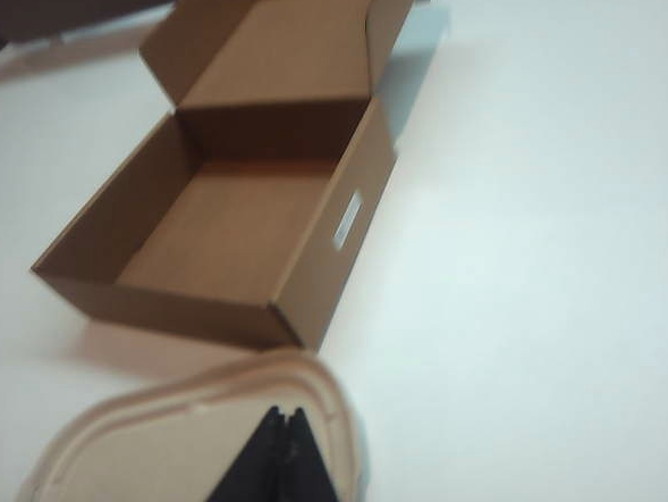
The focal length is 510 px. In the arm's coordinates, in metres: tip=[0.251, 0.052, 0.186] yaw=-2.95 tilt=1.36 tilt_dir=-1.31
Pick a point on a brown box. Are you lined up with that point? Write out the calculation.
Brown box: pixel (225, 232)
Where the gripper would land, going straight down: below the picture
Gap right in the picture ≈ -0.145 m
Gap up in the picture ≈ 0.254 m
Picture right, in the arm's axes = (cos(yaw), sin(yaw)) = (cos(-2.95), sin(-2.95)) = (-0.982, -0.190)
Picture up, in the arm's axes = (-sin(yaw), cos(yaw)) = (0.190, -0.982)
Move = gap right * picture right + gap up * picture up = -0.145 * (-0.982, -0.190) + 0.254 * (0.190, -0.982) = (0.191, -0.222) m
Target = tip + move = (0.251, 0.052) + (0.191, -0.222) = (0.442, -0.170) m
Distance to move = sqrt(0.191^2 + (-0.222)^2) = 0.293 m
Lined up (within 0.02 m)? 0.293 >= 0.02, so no
